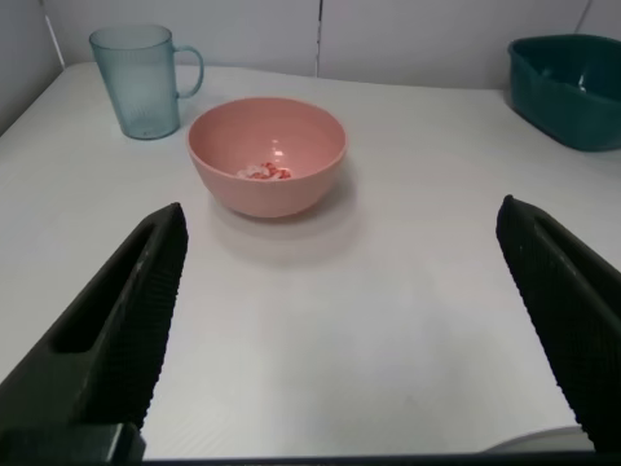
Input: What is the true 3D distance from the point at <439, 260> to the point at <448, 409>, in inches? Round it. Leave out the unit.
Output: 5
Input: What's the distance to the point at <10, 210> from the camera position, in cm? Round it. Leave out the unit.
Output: 39
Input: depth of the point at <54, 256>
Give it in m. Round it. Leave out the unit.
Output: 0.35
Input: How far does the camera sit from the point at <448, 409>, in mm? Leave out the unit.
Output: 279
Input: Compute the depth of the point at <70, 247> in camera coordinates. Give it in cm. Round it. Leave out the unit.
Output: 36
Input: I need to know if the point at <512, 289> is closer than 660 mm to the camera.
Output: yes
